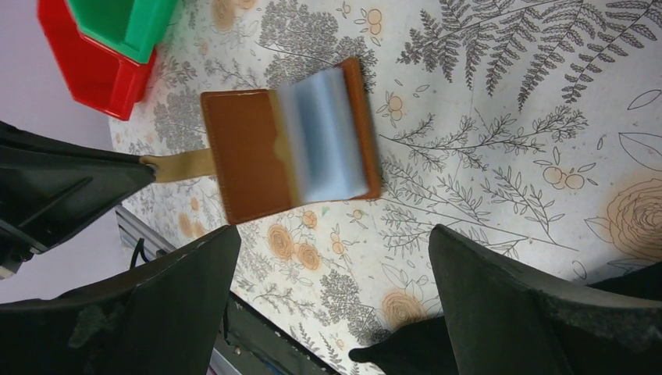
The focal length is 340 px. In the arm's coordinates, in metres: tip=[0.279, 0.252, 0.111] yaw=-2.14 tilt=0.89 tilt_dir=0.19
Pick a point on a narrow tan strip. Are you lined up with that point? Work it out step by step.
Narrow tan strip: at (176, 166)
Spot straight below the gripper: (436, 185)
Offset right in the image ≈ -0.147 m
Offset up in the image ≈ 0.012 m
Image right, in the arm's axes = (cos(yaw), sin(yaw)) = (cos(-2.14), sin(-2.14)) = (-0.539, -0.842)
Image up, in the arm's axes = (-sin(yaw), cos(yaw)) = (0.842, -0.539)
Move = offset right * image right + offset up * image up = -0.147 * (-0.539, -0.842) + 0.012 * (0.842, -0.539) = (0.089, 0.117) m
Target = tip + move = (0.279, 0.252) + (0.089, 0.117) = (0.368, 0.369) m
Length of the move = sqrt(0.089^2 + 0.117^2) = 0.147 m
Lined up (within 0.02 m)? 0.147 >= 0.02, so no
